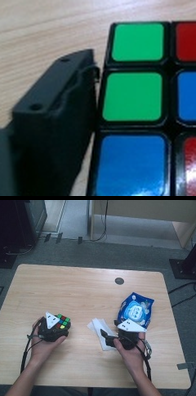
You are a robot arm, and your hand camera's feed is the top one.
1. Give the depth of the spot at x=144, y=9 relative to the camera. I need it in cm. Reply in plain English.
The distance from the camera to the spot at x=144, y=9 is 18.2 cm.
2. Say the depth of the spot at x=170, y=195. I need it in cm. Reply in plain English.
From the lens, the spot at x=170, y=195 is about 6.4 cm away.
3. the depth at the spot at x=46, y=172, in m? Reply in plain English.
From where the picture was taken, the spot at x=46, y=172 is about 0.071 m away.
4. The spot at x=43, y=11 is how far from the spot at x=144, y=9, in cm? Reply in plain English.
The real-world distance between the spot at x=144, y=9 and the spot at x=43, y=11 is approximately 5.8 cm.
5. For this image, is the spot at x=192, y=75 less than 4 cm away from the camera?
No
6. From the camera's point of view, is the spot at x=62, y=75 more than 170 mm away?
No
